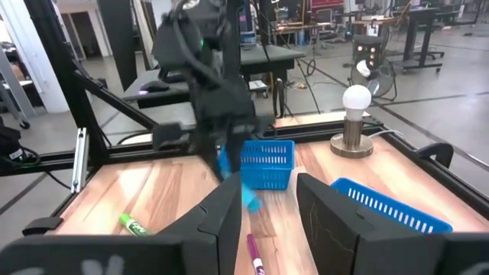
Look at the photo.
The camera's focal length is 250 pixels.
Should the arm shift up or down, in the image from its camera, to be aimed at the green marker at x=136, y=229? down
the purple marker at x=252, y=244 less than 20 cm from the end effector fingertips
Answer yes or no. No
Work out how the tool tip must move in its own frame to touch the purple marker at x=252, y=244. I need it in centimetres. left 0.1 / down 21.8 / forward 19.2
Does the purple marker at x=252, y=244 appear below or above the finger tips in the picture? Below
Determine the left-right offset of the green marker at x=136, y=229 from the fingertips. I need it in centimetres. left 18.8
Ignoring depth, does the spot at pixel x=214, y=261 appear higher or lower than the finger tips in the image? Lower
